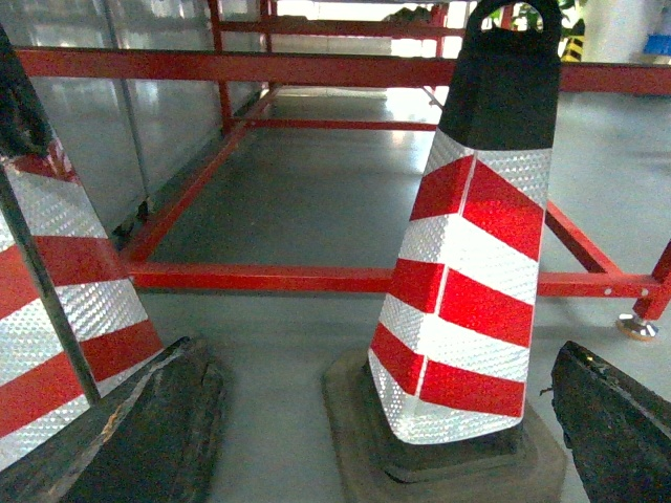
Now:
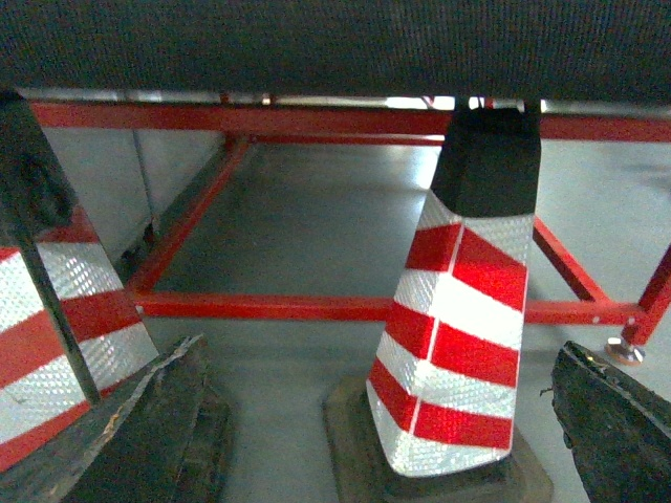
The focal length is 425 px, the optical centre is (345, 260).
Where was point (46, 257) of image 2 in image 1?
[18, 187]
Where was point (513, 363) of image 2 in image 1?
[526, 319]
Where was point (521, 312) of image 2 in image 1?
[536, 262]
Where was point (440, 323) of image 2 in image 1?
[450, 271]
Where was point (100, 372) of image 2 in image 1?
[80, 322]
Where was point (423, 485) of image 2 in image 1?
[429, 455]
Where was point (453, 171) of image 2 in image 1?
[464, 100]
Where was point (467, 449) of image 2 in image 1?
[476, 414]
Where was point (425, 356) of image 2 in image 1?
[432, 310]
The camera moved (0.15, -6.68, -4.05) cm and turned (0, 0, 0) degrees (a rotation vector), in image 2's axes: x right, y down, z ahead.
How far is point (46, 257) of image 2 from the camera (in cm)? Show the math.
Same point in image 1: (18, 187)
Lens distortion: small
Corrected for the turn = (18, 187) rotated by (0, 0, 0) degrees = (18, 187)
Parallax in y = 187 − 257 = -70 px
Pixels from centre = 187 − 260 = -73 px
Depth = (focal length × move down − pixels from centre × move ahead) ÷ parallax = (425 × (-6.68) − (-73) × (-4.05)) ÷ (-70) = (-2839 − 295.65) ÷ (-70) = -3134.65 ÷ (-70) = 44.8 cm
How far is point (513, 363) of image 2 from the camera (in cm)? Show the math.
Same point in image 1: (526, 319)
Lens distortion: small
Corrected for the turn = (526, 319) rotated by (0, 0, 0) degrees = (526, 319)
Parallax in y = 319 − 363 = -44 px
Pixels from centre = 319 − 260 = 59 px
Depth = (focal length × move down − pixels from centre × move ahead) ÷ parallax = (425 × (-6.68) − 59 × (-4.05)) ÷ (-44) = (-2839 − (-238.95)) ÷ (-44) = -2600.05 ÷ (-44) = 59.1 cm
